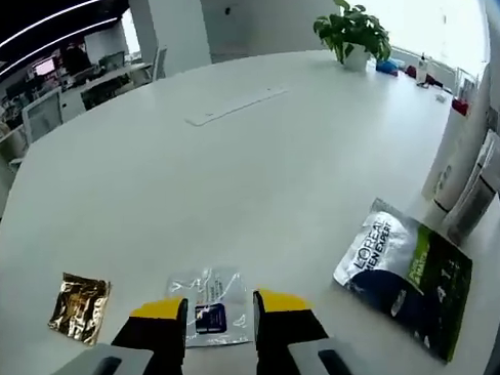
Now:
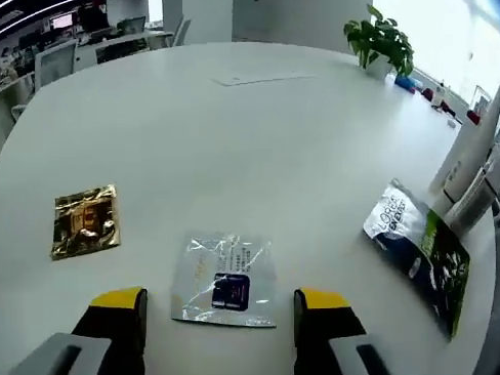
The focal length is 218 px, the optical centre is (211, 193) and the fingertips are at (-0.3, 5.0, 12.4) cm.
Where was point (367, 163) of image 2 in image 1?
[349, 176]
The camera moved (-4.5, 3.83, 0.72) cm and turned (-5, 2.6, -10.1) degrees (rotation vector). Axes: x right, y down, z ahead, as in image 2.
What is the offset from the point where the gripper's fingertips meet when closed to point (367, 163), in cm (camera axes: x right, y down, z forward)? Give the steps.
Match in image 1: (349, 176)
Lens distortion: too large to triangulate
Depth ~ 21.5 cm
Right of the camera ~ 19.2 cm
Down from the camera ~ -3.7 cm
Offset = (right, down, depth) - fingertips = (19.2, -3.7, 21.5) - (-0.3, 5.0, 12.4) = (19.5, -8.7, 9.1) cm
Between the fingers? no
